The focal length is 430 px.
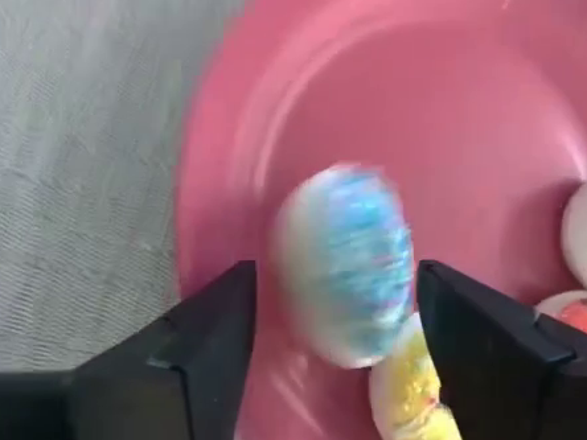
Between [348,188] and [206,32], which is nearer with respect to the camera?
[348,188]

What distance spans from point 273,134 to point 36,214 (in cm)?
7.0

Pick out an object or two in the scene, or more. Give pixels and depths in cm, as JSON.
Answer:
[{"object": "blue donut", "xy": [345, 262], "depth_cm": 10.0}]

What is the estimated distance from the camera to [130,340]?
2.61 inches

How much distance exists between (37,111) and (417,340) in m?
0.125

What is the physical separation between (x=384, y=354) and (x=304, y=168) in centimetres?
5.8

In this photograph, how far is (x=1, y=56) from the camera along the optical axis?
0.121 m

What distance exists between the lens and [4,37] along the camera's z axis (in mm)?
122

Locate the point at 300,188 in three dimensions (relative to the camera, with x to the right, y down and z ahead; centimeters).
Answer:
(0.2, -0.8, 11.1)

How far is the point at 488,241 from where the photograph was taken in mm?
148

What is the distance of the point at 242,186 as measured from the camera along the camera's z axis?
12.3 cm

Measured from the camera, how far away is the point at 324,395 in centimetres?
12.3

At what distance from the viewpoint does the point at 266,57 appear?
0.123 metres

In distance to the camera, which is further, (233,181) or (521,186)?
(521,186)

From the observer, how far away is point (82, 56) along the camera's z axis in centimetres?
12.6

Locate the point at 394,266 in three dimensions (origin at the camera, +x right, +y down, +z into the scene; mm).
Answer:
(24, 11, 102)

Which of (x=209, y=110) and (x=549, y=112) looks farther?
(x=549, y=112)

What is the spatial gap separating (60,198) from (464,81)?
0.447ft
